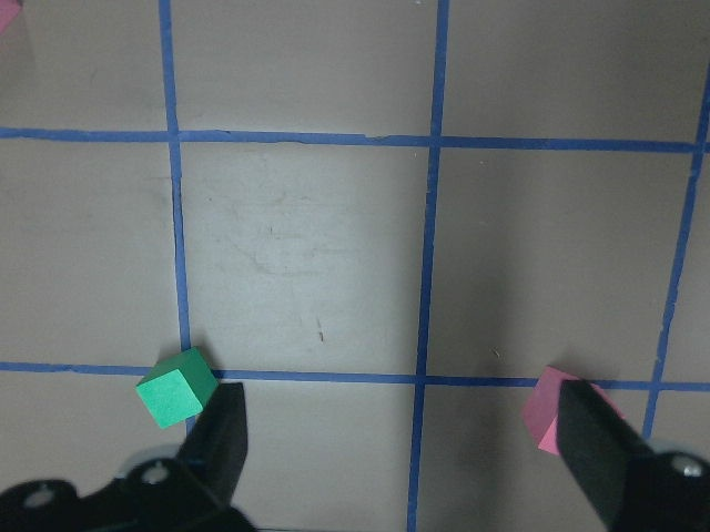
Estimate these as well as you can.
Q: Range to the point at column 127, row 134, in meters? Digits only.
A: 0.472
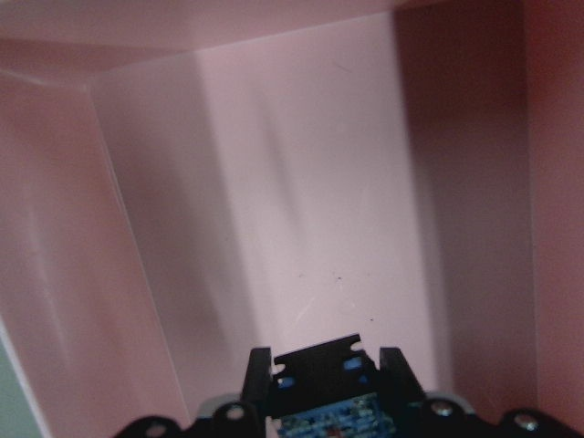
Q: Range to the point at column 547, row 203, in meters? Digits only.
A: 0.219
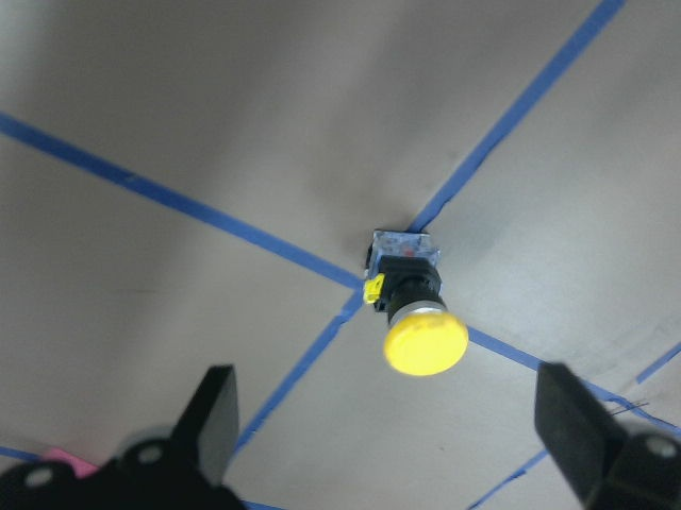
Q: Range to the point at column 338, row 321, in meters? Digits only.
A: 0.314
